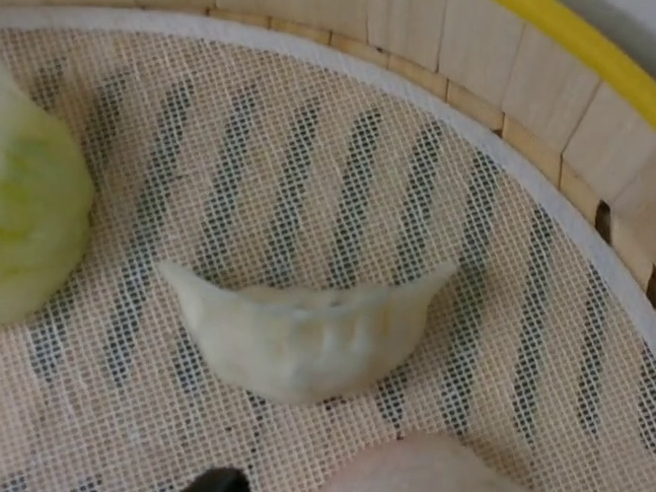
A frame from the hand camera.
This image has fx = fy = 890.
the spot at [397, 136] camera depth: 200 mm.
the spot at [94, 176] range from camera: 198 mm.
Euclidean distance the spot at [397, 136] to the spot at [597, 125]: 45 mm.
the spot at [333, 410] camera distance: 182 mm.
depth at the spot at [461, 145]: 199 mm.
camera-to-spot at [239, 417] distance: 181 mm.
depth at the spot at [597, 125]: 178 mm.
